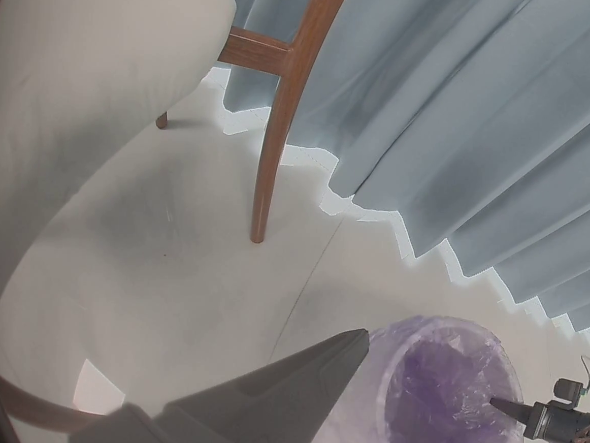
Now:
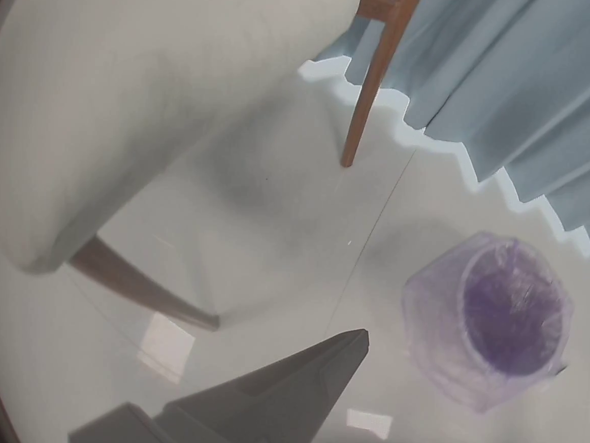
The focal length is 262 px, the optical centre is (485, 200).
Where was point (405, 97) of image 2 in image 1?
[334, 158]
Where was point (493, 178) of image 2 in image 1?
[434, 250]
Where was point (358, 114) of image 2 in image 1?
[260, 185]
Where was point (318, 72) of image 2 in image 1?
[236, 126]
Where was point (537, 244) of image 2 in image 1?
[487, 320]
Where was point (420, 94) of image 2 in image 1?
[348, 155]
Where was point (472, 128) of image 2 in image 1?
[409, 195]
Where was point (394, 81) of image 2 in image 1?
[319, 139]
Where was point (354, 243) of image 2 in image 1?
[265, 338]
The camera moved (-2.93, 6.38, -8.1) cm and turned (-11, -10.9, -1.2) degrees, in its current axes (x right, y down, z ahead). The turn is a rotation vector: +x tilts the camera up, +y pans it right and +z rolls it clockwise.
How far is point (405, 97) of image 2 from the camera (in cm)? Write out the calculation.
Match in image 1: (334, 158)
Lens distortion: too large to triangulate
Depth by eye ≈ 73.1 cm
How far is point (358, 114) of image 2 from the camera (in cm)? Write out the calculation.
Match in image 1: (260, 185)
Lens distortion: too large to triangulate
Depth by eye ≈ 42.4 cm
